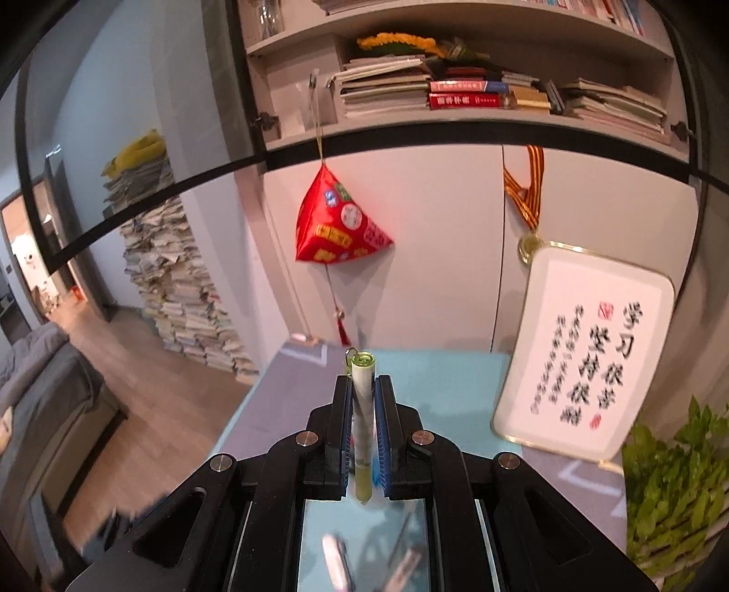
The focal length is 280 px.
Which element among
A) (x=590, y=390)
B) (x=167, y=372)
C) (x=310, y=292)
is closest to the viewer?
(x=590, y=390)

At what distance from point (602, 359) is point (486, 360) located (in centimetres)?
20.9

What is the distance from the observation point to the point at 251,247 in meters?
0.628

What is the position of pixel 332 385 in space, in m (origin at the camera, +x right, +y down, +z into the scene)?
(-0.048, 0.120, 0.436)

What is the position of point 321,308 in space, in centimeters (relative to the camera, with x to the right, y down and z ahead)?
(-11.2, -0.5, 76.6)

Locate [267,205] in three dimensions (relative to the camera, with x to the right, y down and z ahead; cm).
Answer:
(-22.8, -25.3, 61.5)

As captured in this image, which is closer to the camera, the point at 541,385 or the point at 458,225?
the point at 541,385

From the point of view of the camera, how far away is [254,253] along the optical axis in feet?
2.094

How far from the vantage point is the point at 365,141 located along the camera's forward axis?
1.581 feet

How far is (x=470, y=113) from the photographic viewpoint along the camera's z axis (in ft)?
1.265

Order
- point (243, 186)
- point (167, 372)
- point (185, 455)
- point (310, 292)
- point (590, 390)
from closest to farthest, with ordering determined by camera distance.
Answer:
point (590, 390) < point (243, 186) < point (310, 292) < point (185, 455) < point (167, 372)

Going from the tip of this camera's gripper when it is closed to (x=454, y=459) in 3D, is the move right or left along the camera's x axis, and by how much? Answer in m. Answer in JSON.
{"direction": "right", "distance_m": 0.025}

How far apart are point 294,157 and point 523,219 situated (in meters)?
0.498

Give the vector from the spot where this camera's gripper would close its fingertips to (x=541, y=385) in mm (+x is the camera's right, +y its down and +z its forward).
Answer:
(205, 50, 140)

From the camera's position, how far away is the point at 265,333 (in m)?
0.814

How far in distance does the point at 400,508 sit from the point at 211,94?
2.577 feet

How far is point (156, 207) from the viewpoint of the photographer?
0.785 meters

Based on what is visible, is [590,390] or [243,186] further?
[243,186]

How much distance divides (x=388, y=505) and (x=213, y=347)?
1.175 metres

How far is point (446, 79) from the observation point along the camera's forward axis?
1.250ft

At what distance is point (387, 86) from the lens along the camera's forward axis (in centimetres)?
43.1

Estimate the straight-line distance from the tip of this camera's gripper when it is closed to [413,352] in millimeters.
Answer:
349

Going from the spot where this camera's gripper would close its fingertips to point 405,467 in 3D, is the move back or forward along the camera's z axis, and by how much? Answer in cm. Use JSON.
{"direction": "back", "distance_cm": 5.8}

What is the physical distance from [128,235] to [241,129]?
3.131 feet

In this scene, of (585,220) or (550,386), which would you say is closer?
(550,386)

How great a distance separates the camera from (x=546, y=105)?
1.167 feet

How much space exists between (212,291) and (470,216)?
2.936 ft
